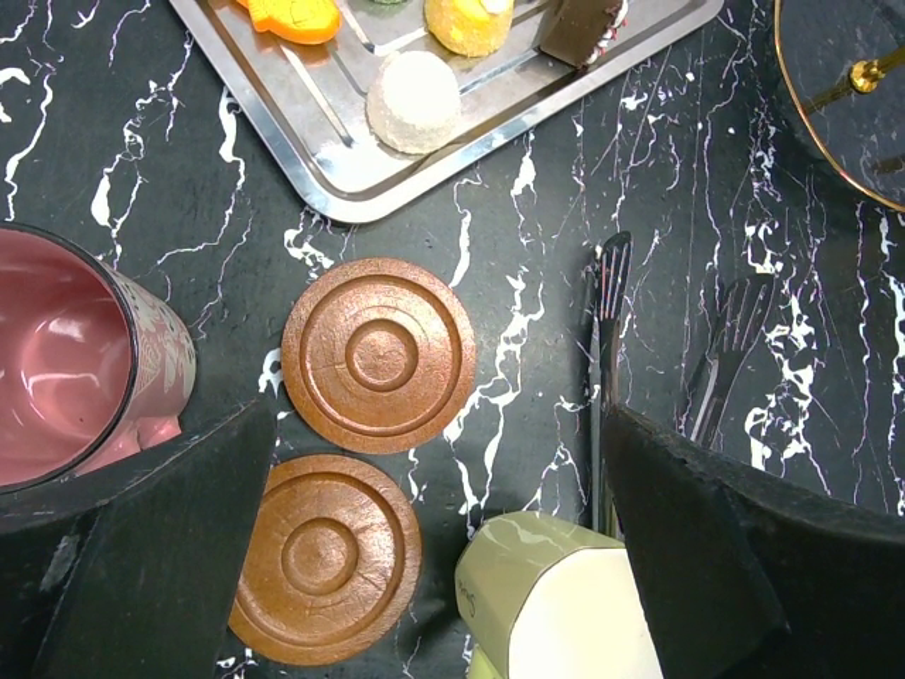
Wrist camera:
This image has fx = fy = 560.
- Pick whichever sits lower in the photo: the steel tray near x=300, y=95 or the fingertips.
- The fingertips are lower in the photo.
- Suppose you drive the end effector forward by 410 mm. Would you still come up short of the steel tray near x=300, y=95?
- No
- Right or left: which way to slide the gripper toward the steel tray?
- Left, no doubt.
